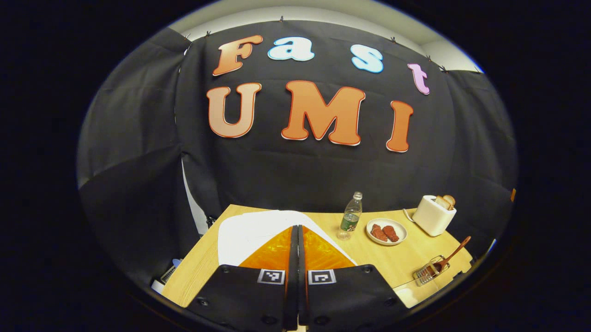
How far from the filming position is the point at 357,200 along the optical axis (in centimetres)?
45.3

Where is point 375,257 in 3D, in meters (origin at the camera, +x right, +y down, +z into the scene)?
(0.273, 0.352, 0.362)

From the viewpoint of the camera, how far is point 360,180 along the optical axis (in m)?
0.686

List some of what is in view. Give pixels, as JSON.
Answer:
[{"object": "rice cooker", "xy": [249, 233]}]

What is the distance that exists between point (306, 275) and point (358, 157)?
66.5cm

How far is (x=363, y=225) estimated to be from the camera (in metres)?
0.570

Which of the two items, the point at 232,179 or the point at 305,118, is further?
the point at 232,179

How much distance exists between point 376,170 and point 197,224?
1.223m

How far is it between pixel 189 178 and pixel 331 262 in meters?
0.959

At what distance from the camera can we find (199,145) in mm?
717

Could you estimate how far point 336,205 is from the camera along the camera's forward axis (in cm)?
73.7

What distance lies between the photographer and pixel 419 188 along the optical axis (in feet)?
2.247

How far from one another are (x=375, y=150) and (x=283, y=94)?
513mm

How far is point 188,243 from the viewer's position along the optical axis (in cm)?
68.6

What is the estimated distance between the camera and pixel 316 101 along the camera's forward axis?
22.36 inches

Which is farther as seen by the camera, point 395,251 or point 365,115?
point 365,115

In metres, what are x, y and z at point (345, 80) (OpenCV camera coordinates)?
(0.223, -0.450, 0.537)

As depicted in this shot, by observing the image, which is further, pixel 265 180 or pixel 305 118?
pixel 265 180
